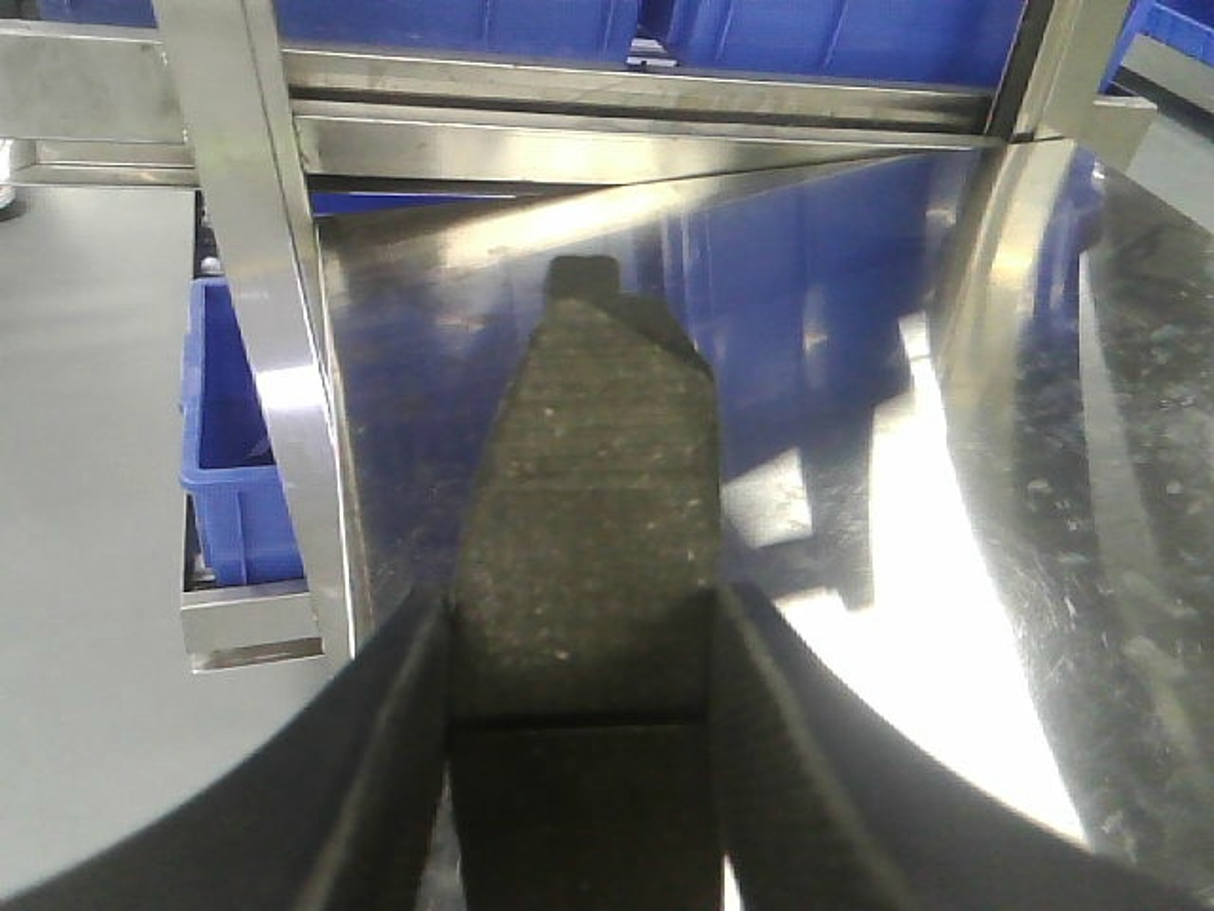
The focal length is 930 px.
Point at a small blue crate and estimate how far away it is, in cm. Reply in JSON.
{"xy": [230, 473], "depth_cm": 77.7}
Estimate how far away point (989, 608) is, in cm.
39.6
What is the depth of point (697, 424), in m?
0.12
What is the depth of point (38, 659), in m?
1.26
